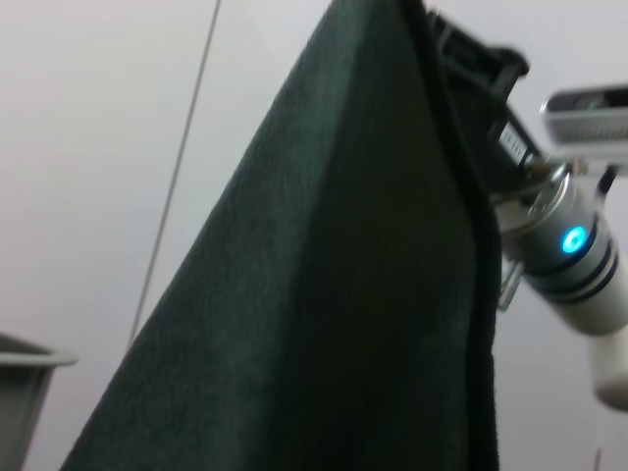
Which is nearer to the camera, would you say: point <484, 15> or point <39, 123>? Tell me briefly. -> The closer one is point <39, 123>.
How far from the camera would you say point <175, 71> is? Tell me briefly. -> About 56.3 cm.
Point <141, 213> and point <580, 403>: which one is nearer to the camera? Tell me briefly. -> That would be point <141, 213>.
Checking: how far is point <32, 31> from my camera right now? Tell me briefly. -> Maybe 44.4 cm.
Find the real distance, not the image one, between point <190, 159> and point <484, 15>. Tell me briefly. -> roughly 48.8 cm
